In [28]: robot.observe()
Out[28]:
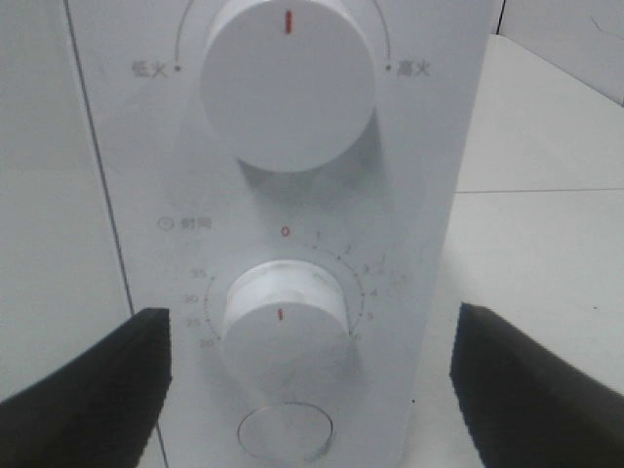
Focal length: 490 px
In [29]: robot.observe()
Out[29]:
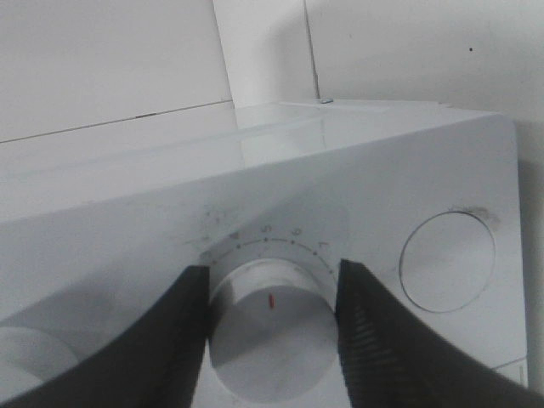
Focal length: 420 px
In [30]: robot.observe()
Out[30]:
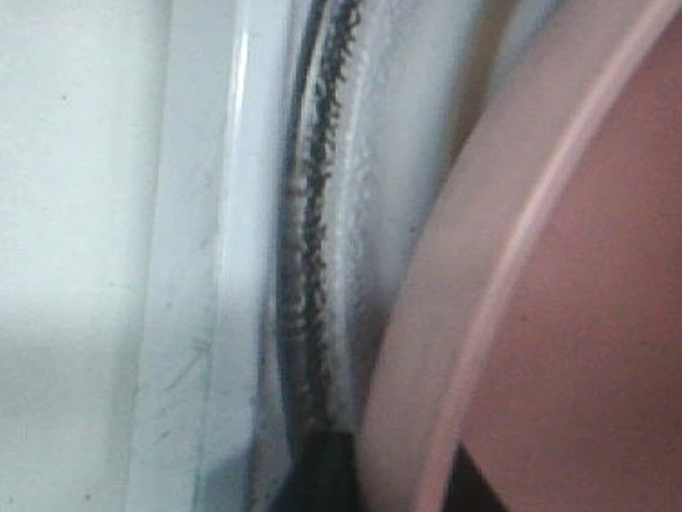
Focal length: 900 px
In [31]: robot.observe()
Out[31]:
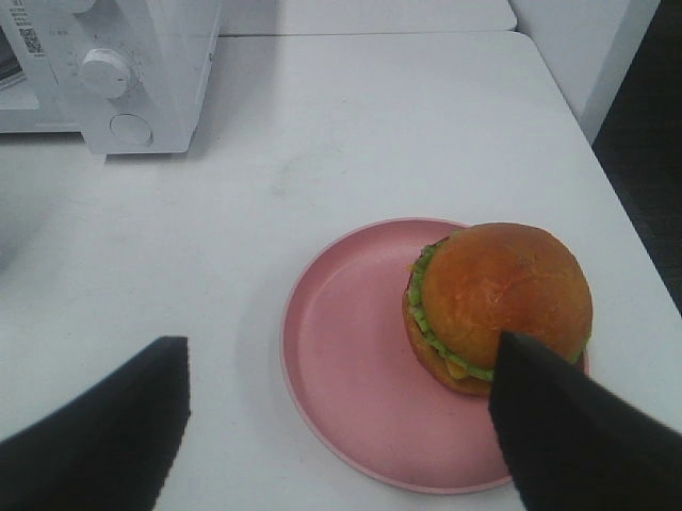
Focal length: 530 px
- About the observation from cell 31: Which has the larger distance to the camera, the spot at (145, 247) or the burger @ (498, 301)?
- the spot at (145, 247)
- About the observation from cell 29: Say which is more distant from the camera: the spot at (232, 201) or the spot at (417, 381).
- the spot at (232, 201)
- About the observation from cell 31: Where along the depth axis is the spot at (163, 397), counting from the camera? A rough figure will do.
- 10 cm
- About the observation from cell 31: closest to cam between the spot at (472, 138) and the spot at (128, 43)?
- the spot at (128, 43)
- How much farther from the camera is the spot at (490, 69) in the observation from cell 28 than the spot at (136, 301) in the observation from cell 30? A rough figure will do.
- 59 cm
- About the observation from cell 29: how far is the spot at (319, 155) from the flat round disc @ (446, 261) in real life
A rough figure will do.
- 6 cm
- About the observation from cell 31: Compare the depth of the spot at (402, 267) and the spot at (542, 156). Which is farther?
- the spot at (542, 156)
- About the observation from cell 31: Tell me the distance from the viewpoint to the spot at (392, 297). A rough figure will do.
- 42 cm
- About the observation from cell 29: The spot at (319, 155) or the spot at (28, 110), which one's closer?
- the spot at (319, 155)
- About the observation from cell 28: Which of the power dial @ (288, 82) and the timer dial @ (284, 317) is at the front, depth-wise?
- the power dial
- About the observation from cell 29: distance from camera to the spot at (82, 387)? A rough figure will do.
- 6 cm
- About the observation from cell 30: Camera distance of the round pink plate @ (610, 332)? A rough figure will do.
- 13 cm
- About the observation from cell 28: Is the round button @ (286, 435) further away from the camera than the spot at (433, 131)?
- yes
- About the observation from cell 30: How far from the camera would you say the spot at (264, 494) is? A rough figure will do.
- 14 cm
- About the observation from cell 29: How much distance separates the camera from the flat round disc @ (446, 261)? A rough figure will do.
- 14 cm
